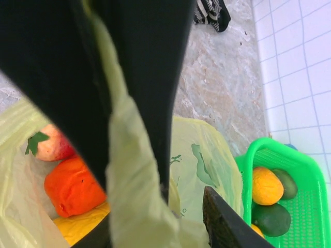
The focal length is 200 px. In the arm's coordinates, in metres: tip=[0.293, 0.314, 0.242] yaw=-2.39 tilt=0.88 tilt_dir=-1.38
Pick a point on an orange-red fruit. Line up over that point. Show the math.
Orange-red fruit: at (72, 188)
Spot straight below the gripper: (93, 185)
Offset right in the picture ≈ -0.023 m
Offset up in the picture ≈ -0.004 m
Picture right, in the arm's axes = (cos(yaw), sin(yaw)) = (cos(-2.39), sin(-2.39)) = (-0.731, -0.683)
Picture up, in the arm's axes = (-sin(yaw), cos(yaw)) = (0.683, -0.731)
Move = offset right × picture right + offset up × picture up = -0.023 × (-0.731, -0.683) + (-0.004) × (0.683, -0.731) = (0.014, 0.019) m
Target = tip + move = (0.293, 0.314) + (0.014, 0.019) = (0.307, 0.333) m
Length of the move = √(0.014² + 0.019²) = 0.024 m
Lined up before the move (within 0.02 m)? 0.024 ≥ 0.02, so no
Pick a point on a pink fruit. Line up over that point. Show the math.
Pink fruit: at (51, 146)
Spot straight below the gripper: (93, 185)
Offset right in the picture ≈ -0.047 m
Offset up in the picture ≈ 0.044 m
Picture right, in the arm's axes = (cos(yaw), sin(yaw)) = (cos(-2.39), sin(-2.39)) = (-0.731, -0.683)
Picture up, in the arm's axes = (-sin(yaw), cos(yaw)) = (0.683, -0.731)
Move = offset right × picture right + offset up × picture up = -0.047 × (-0.731, -0.683) + 0.044 × (0.683, -0.731) = (0.064, 0.000) m
Target = tip + move = (0.293, 0.314) + (0.064, 0.000) = (0.357, 0.314) m
Length of the move = √(0.064² + 0.000²) = 0.064 m
Lined up before the move (within 0.02 m)? 0.064 ≥ 0.02, so no
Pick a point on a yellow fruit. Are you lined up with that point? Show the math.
Yellow fruit: at (83, 226)
Spot straight below the gripper: (93, 185)
Offset right in the picture ≈ -0.003 m
Offset up in the picture ≈ -0.048 m
Picture right, in the arm's axes = (cos(yaw), sin(yaw)) = (cos(-2.39), sin(-2.39)) = (-0.731, -0.683)
Picture up, in the arm's axes = (-sin(yaw), cos(yaw)) = (0.683, -0.731)
Move = offset right × picture right + offset up × picture up = -0.003 × (-0.731, -0.683) + (-0.048) × (0.683, -0.731) = (-0.031, 0.037) m
Target = tip + move = (0.293, 0.314) + (-0.031, 0.037) = (0.262, 0.351) m
Length of the move = √((-0.031)² + 0.037²) = 0.048 m
Lined up (within 0.02 m)? 0.048 ≥ 0.02, so no
